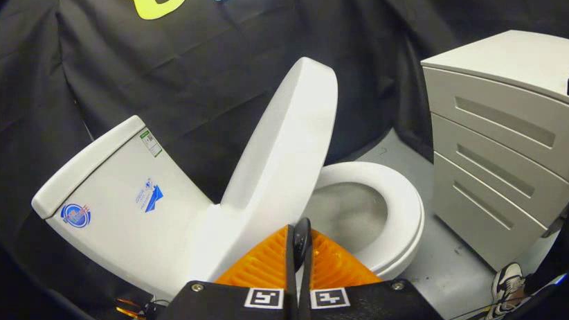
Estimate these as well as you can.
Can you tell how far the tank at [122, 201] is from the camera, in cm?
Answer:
28.4 cm
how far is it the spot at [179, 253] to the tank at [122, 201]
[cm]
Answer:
13.8 cm
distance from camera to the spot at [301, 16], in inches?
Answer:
33.3 in
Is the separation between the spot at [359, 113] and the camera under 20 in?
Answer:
No
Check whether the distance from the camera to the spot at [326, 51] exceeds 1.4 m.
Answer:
No
